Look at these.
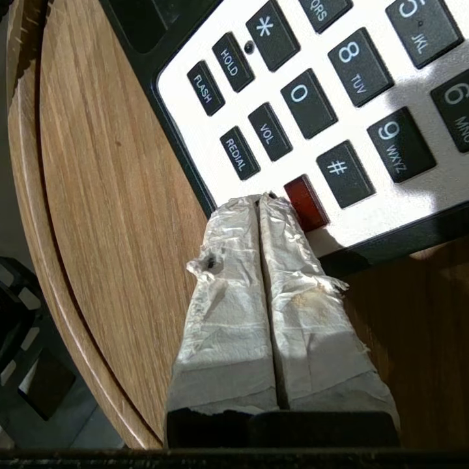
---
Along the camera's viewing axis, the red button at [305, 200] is 11.4 centimetres out.
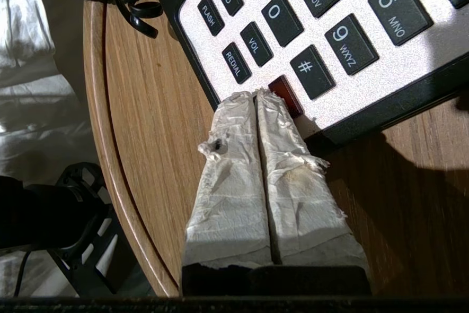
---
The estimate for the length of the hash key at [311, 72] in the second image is 1.5 centimetres.
